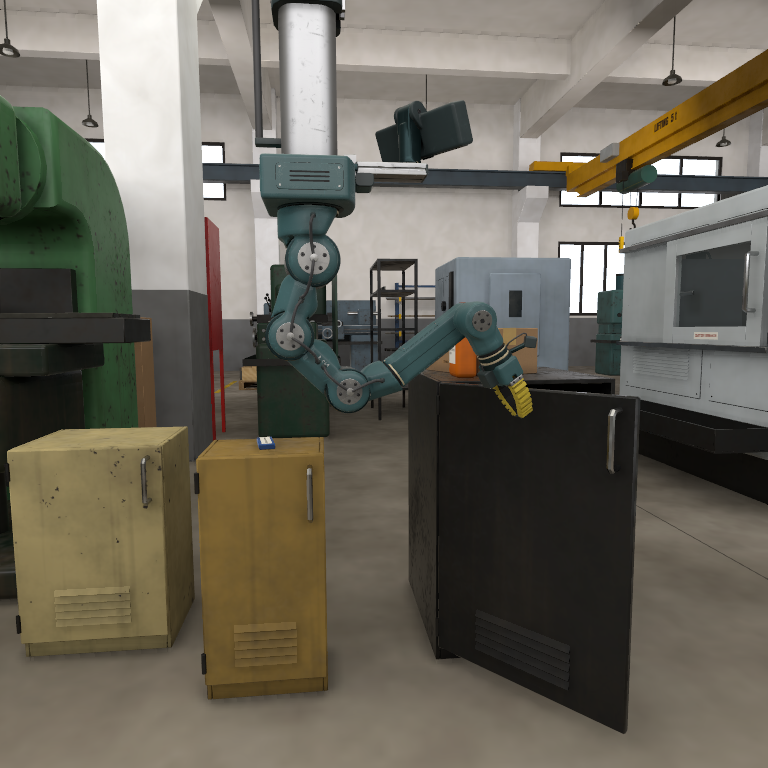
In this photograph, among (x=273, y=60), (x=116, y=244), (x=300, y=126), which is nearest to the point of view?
(x=300, y=126)

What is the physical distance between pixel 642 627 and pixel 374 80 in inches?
470.19

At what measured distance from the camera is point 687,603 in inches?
73.70

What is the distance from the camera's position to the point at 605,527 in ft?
3.91

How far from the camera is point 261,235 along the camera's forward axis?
1198.8 centimetres

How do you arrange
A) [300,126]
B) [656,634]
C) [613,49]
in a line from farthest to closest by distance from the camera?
[613,49], [656,634], [300,126]

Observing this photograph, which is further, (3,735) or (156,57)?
(156,57)

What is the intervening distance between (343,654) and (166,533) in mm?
610

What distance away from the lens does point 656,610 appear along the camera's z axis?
182.7 centimetres

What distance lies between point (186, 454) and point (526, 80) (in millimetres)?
12095

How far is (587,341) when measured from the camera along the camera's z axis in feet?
44.06

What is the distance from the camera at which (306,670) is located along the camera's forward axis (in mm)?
1395

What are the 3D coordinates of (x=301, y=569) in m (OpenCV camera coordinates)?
(-0.202, 0.453, 1.369)

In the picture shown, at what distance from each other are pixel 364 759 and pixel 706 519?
218.0 cm

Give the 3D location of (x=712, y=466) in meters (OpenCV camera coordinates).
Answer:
(1.942, 0.488, 3.310)

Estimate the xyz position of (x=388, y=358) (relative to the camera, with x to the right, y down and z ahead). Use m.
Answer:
(0.009, -0.053, 1.166)

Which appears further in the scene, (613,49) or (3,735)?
(613,49)

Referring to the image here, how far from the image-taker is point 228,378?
34.743 feet

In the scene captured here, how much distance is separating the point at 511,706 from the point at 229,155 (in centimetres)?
1274.2

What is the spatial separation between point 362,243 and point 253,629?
1187.9 centimetres

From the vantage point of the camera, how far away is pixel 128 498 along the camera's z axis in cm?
155.2

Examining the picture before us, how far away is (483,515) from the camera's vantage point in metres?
1.40

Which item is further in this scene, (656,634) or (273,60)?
(273,60)
